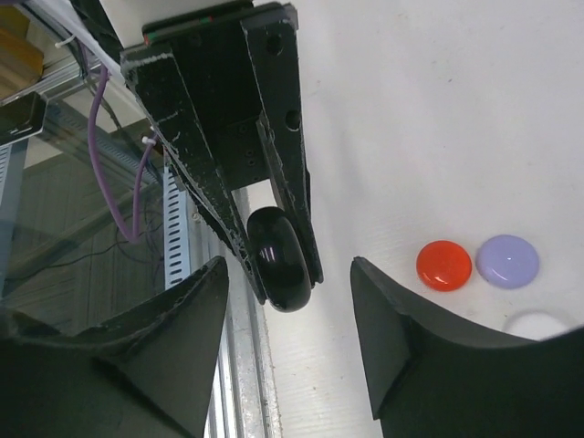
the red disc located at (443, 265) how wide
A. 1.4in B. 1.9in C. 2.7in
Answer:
B.
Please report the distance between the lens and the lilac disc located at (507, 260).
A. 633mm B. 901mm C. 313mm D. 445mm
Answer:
C.
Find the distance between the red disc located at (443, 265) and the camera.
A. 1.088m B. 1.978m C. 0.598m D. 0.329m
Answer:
D.
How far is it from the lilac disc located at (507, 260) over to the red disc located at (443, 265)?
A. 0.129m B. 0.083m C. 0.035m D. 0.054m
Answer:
D.
